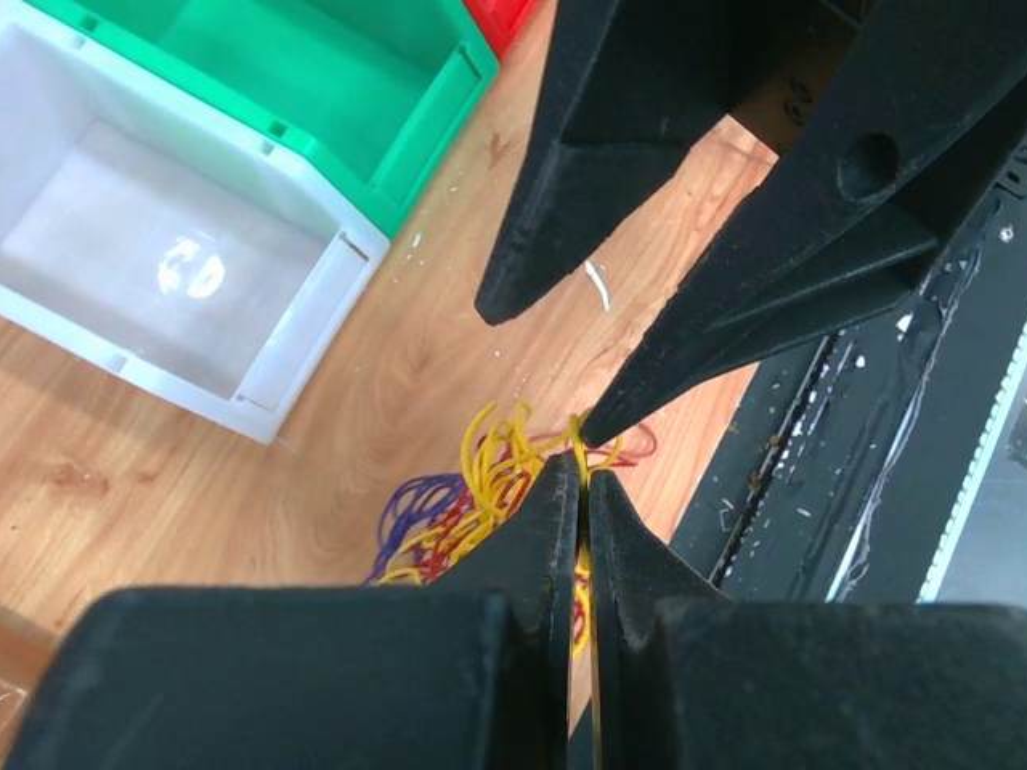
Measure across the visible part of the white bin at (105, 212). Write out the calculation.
Physical size ≈ 11.9 cm
Edges: (54, 340), (188, 97)
Size in pixels = √((188 − 54)² + (340 − 97)²) = 277 px
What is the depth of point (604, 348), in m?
0.41
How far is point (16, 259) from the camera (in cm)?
34.6
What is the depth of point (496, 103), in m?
0.42
